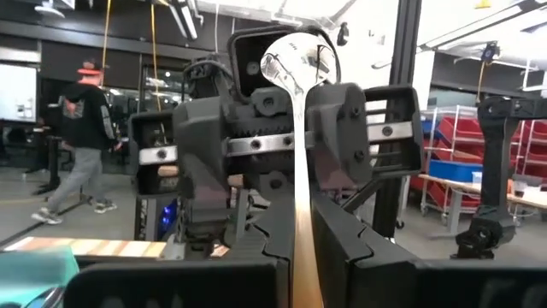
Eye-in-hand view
Prompt: What's the distance from my viewpoint to the spot at (x=402, y=52)?
[A] 52.7 centimetres [B] 79.2 centimetres [C] 119.1 centimetres
Response: [A]

Prompt: i need the depth for the spot at (x=397, y=27)
[A] 108.0 centimetres [B] 53.3 centimetres
Response: [B]

Prompt: Find the real distance, not the image one, between the spot at (x=8, y=159) and the spot at (x=109, y=283).
[A] 1073.2 centimetres [B] 546.1 centimetres
Response: [B]

Prompt: Tell me the distance from the viewpoint to the spot at (x=461, y=140).
[A] 391.2 centimetres [B] 630.7 centimetres [C] 1017.0 centimetres [D] 242.6 centimetres
Response: [A]

Prompt: What's the camera's distance to the spot at (x=389, y=170)?
[A] 18.1 centimetres [B] 29.6 centimetres
Response: [A]

Prompt: Any idea how far the spot at (x=402, y=52) is from the spot at (x=389, y=170)?
[A] 43.7 centimetres [B] 83.8 centimetres
Response: [A]

Prompt: What's the camera's distance to the spot at (x=108, y=71)?
[A] 720.2 centimetres [B] 234.9 centimetres [C] 134.1 centimetres [D] 411.3 centimetres
Response: [D]

Prompt: what depth is the spot at (x=109, y=283) at
[A] 1.9 centimetres [B] 3.6 centimetres [C] 1.0 centimetres
Response: [B]

